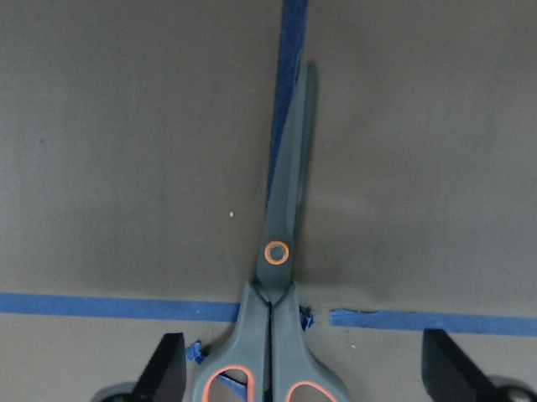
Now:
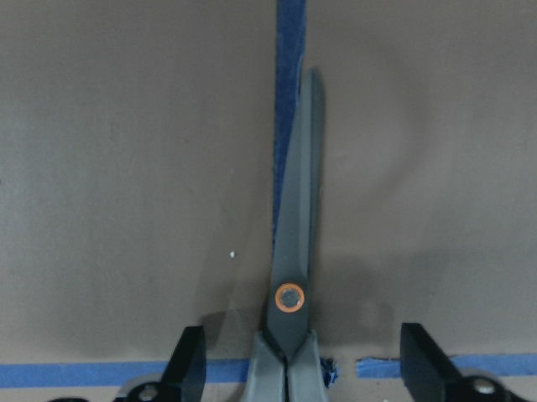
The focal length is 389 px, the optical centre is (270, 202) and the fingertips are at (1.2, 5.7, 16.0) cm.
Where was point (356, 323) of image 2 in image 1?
[331, 279]
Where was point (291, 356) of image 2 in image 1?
[275, 301]
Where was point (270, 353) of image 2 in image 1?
[258, 298]
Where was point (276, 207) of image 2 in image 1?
[270, 177]
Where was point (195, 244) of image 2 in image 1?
[201, 203]
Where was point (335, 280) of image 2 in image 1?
[316, 242]
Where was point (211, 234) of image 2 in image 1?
[215, 196]
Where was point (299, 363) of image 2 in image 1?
[282, 307]
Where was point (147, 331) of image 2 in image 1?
[157, 274]
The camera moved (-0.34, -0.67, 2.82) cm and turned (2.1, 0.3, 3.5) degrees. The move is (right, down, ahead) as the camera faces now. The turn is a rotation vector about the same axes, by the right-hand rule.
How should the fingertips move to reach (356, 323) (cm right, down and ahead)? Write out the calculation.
Same point in image 1: (331, 279)
Lens distortion: small
With the camera's turn undone = (331, 279) rotated by (-2.1, -0.3, -3.5) degrees = (334, 290)
Shift in y = 290 − 323 = -33 px
Pixels from centre = 290 − 202 = 88 px
Depth = (focal length × move down − pixels from centre × move ahead) / shift = (389 × (-0.67) − 88 × 2.82) / (-33) = (-260.63 − 248.16) / (-33) = -508.79 / (-33) = 15.4 cm
Right of the camera = (x − centre x) × depth / focal length = (356 − 270) × 15.4 / 389 = 3.4 cm
Down from the camera = (y − centre y) × depth / focal length = (323 − 202) × 15.4 / 389 = 4.8 cm
Offset = (right, down, depth) − fingertips = (3.4, 4.8, 15.4) − (1.2, 5.7, 16.0) = (2.2, -0.9, -0.6) cm
Is that point where the fingertips would close? maybe
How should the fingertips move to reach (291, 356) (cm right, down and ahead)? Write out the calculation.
Same point in image 1: (275, 301)
Lens distortion: small
With the camera's turn undone = (275, 301) rotated by (-2.1, -0.3, -3.5) degrees = (280, 316)
Shift in y = 316 − 356 = -40 px
Pixels from centre = 316 − 202 = 114 px
Depth = (focal length × move down − pixels from centre × move ahead) / shift = (389 × (-0.67) − 114 × 2.82) / (-40) = (-260.63 − 321.48) / (-40) = -582.11 / (-40) = 14.6 cm
Right of the camera = (x − centre x) × depth / focal length = (291 − 270) × 14.6 / 389 = 0.8 cm
Down from the camera = (y − centre y) × depth / focal length = (356 − 202) × 14.6 / 389 = 5.8 cm
Offset = (right, down, depth) − fingertips = (0.8, 5.8, 14.6) − (1.2, 5.7, 16.0) = (-0.4, 0.1, -1.4) cm
Is that point where the fingertips would close? yes
